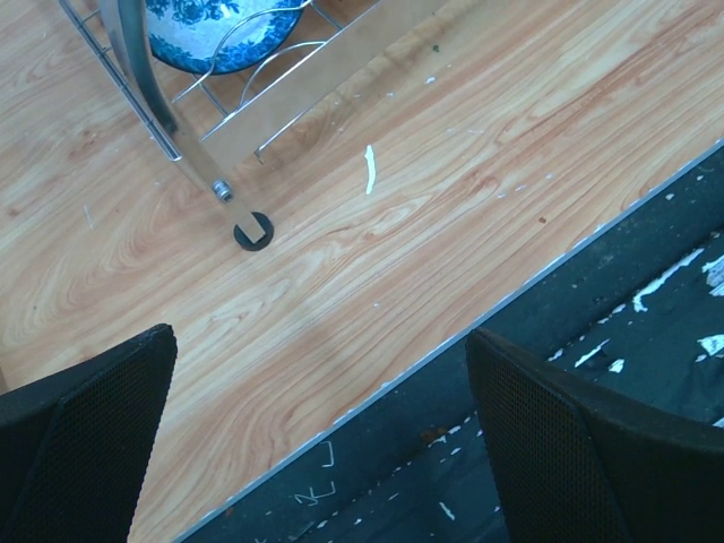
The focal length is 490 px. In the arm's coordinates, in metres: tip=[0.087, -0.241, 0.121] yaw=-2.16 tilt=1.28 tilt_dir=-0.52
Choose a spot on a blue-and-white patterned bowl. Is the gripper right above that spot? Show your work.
Blue-and-white patterned bowl: at (189, 23)
Going straight down, the gripper lands at: (365, 396)
Gap right in the picture ≈ -0.097 m
Gap up in the picture ≈ 0.217 m
Picture right, in the arm's axes = (cos(yaw), sin(yaw)) = (cos(-2.16), sin(-2.16)) = (-0.556, -0.831)
Picture up, in the arm's axes = (-sin(yaw), cos(yaw)) = (0.831, -0.556)
Move = gap right * picture right + gap up * picture up = -0.097 * (-0.556, -0.831) + 0.217 * (0.831, -0.556) = (0.234, -0.040) m
New position = tip + move = (0.087, -0.241) + (0.234, -0.040) = (0.321, -0.281) m
Distance to move = sqrt(0.234^2 + (-0.040)^2) = 0.237 m
Lined up (within 0.02 m)? 0.237 >= 0.02, so no
